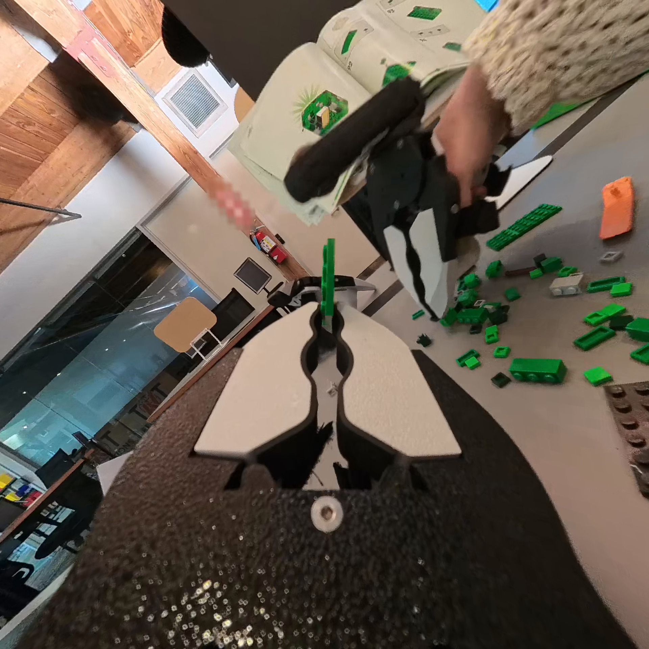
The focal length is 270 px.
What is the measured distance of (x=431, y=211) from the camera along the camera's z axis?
200mm

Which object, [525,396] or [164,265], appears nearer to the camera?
[525,396]

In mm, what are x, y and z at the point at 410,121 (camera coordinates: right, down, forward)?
(62, -147, 197)

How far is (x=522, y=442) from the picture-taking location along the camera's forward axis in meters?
0.139

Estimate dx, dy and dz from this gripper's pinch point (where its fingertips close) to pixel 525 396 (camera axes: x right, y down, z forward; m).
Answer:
(0.113, 0.050, 0.012)

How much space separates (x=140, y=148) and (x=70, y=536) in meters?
4.056

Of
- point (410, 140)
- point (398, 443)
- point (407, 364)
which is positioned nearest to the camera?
point (398, 443)

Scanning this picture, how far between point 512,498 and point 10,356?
5.539 m

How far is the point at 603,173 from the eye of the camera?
264mm

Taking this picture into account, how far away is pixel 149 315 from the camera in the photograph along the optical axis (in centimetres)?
384.3

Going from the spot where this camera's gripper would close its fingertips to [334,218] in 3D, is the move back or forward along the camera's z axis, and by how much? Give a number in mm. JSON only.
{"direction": "forward", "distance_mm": 3621}

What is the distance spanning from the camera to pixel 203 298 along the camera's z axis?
387.5 cm

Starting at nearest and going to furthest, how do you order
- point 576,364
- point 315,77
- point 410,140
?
point 576,364 < point 410,140 < point 315,77

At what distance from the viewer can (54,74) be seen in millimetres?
2461

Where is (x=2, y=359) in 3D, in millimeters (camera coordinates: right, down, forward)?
(-4217, 458, 3566)

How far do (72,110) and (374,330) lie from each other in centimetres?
440.6

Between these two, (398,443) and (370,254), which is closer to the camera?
(398,443)

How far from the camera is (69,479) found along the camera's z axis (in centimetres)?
244.5

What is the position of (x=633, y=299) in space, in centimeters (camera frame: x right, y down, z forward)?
(17.4, -1.4, 15.3)

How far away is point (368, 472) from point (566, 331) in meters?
0.170

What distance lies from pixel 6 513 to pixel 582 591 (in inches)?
183.63

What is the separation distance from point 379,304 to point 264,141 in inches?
11.49

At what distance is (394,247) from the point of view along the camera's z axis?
252mm

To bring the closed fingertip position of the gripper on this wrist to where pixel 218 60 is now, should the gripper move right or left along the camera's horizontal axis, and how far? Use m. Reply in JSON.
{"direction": "left", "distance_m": 0.159}

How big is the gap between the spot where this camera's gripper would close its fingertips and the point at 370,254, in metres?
4.005

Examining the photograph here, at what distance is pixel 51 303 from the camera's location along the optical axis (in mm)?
3485
